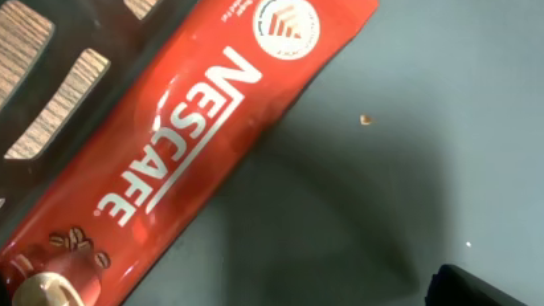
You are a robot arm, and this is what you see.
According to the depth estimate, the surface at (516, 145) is 11 cm from the camera.
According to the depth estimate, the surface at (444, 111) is 11 cm from the camera.
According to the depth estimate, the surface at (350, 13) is 10 cm from the camera.
